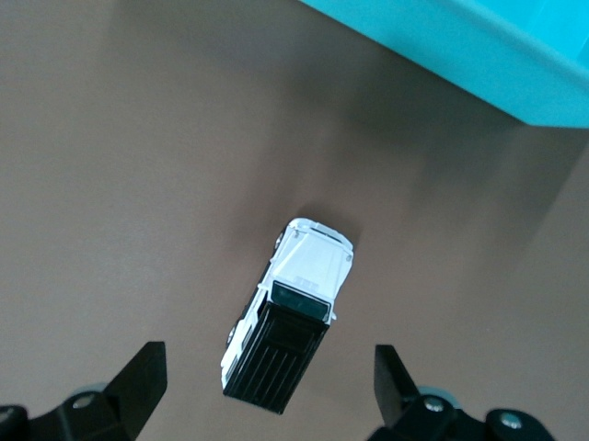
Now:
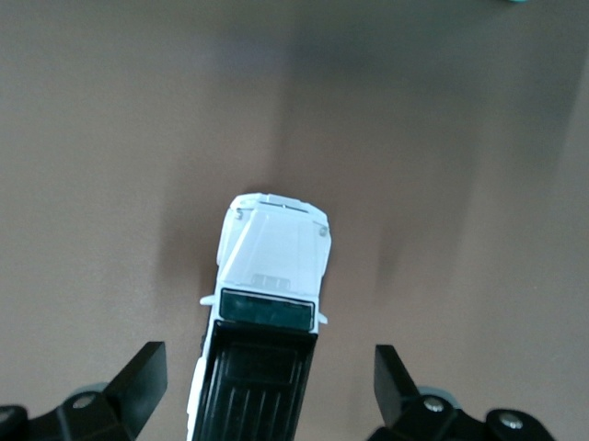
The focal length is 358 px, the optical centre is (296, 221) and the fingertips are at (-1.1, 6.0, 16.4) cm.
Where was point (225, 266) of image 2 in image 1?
[279, 266]
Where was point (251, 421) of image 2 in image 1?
[273, 369]
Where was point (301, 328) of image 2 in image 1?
[319, 319]
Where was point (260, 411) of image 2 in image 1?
[281, 365]
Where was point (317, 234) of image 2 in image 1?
[344, 259]
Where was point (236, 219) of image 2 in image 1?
[293, 237]
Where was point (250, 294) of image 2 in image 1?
[291, 288]
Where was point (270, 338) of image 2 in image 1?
[299, 320]
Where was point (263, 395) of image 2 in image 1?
[285, 355]
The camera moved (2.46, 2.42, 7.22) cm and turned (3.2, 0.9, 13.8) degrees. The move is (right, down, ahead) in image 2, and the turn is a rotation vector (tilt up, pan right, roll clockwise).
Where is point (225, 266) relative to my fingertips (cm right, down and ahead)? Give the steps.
Same point in image 1: (279, 266)
Lens distortion: small
Corrected for the turn = (279, 266) rotated by (-3.2, -0.9, -13.8) degrees = (287, 290)
Parallax in x = 287 − 225 = 62 px
Pixels from centre = 287 − 296 = -9 px
Depth = (focal length × move right − pixels from centre × move ahead) / parallax = (358 × 2.46 − (-9) × 7.22) / 62 = (880.68 − (-64.98)) / 62 = 945.66 / 62 = 15.3 cm
Right of the camera = (x − centre x) × depth / focal length = (225 − 296) × 15.3 / 358 = -3.0 cm
Down from the camera = (y − centre y) × depth / focal length = (266 − 221) × 15.3 / 358 = 1.9 cm
From the fingertips = (right, down, depth) − fingertips = (-3.0, 1.9, 15.3) − (-1.1, 6.0, 16.4) = (-1.9, -4.1, -1.1) cm
If I closed now, would that point be between the fingertips? no
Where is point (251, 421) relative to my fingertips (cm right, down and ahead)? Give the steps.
Same point in image 1: (273, 369)
Lens distortion: small
Corrected for the turn = (273, 369) rotated by (-3.2, -0.9, -13.8) degrees = (306, 395)
Parallax in x = 306 − 251 = 55 px
Pixels from centre = 306 − 296 = 10 px
Depth = (focal length × move right − pixels from centre × move ahead) / parallax = (358 × 2.46 − 10 × 7.22) / 55 = (880.68 − 72.2) / 55 = 808.48 / 55 = 14.7 cm
Right of the camera = (x − centre x) × depth / focal length = (251 − 296) × 14.7 / 358 = -1.8 cm
Down from the camera = (y − centre y) × depth / focal length = (421 − 221) × 14.7 / 358 = 8.2 cm
From the fingertips = (right, down, depth) − fingertips = (-1.8, 8.2, 14.7) − (-1.1, 6.0, 16.4) = (-0.7, 2.2, -1.7) cm
If I closed now, would that point be between the fingertips? no
